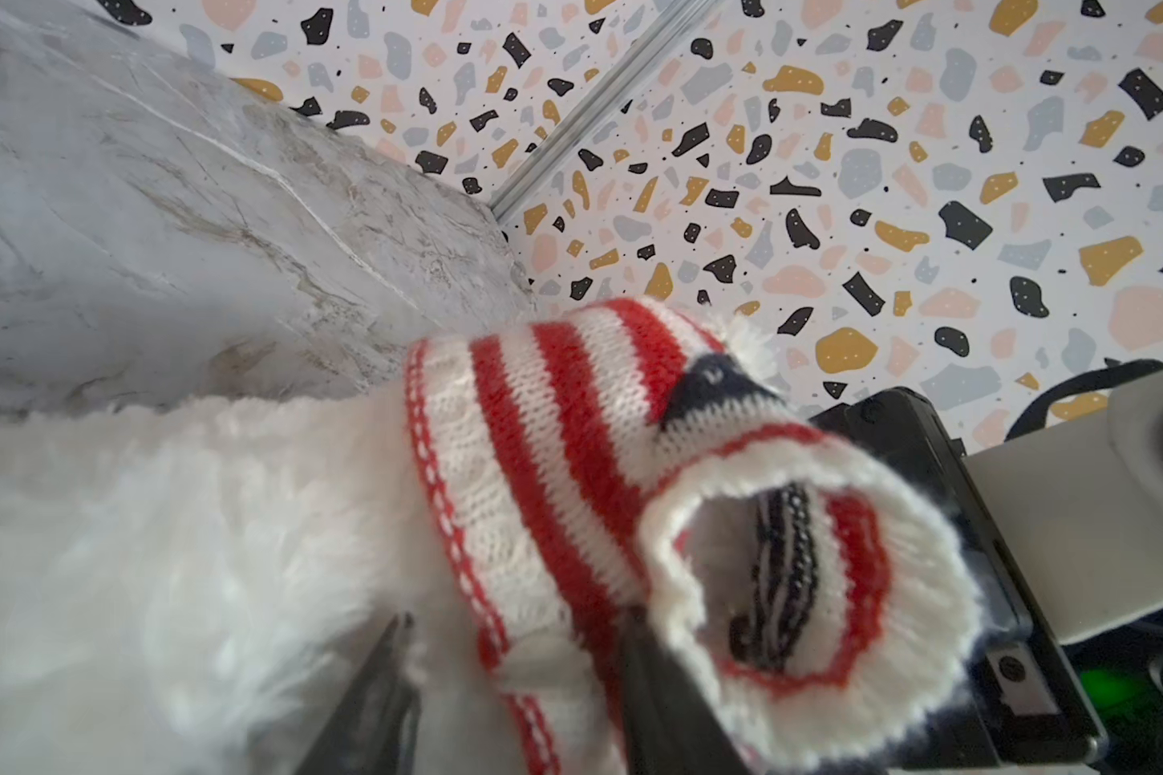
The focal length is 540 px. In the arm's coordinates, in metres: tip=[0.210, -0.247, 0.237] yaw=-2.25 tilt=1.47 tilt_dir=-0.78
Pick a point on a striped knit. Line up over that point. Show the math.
Striped knit: at (590, 422)
Spot straight below the gripper: (514, 652)
Gap right in the image ≈ -0.013 m (measured in the arm's xy plane; from this camera angle, the point appears right of the landing spot)
Gap up in the image ≈ 0.021 m
Image right, in the arm's axes = (cos(yaw), sin(yaw)) = (cos(-2.25), sin(-2.25)) = (-0.628, -0.778)
Image up, in the arm's axes = (-sin(yaw), cos(yaw)) = (0.778, -0.628)
Move = gap right × image right + gap up × image up = -0.013 × (-0.628, -0.778) + 0.021 × (0.778, -0.628) = (0.025, -0.003) m
Target = tip + move = (0.210, -0.247) + (0.025, -0.003) = (0.235, -0.250) m
Distance to move = √(0.025² + (-0.003)²) = 0.025 m
Already lined up (within 0.02 m)? 0.025 ≥ 0.02, so no
